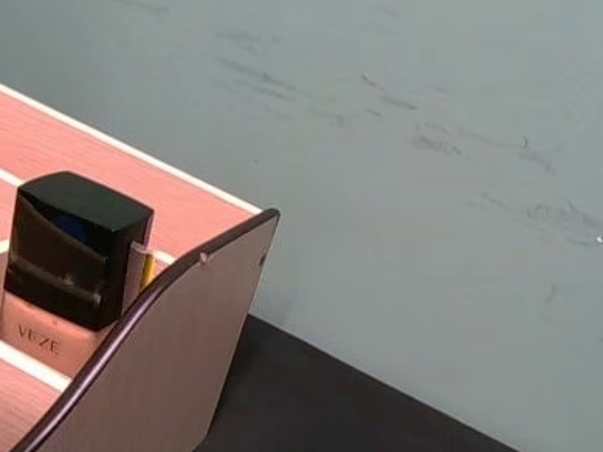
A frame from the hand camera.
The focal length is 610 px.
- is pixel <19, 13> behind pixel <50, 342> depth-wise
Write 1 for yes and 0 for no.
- 1
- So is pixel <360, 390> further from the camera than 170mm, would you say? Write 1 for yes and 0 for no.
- 1
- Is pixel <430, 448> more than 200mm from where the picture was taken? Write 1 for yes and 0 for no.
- 1
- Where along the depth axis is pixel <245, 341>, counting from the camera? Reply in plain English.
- 415mm from the camera.
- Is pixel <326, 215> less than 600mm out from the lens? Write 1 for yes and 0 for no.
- 1
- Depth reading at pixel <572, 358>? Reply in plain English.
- That's 384mm.
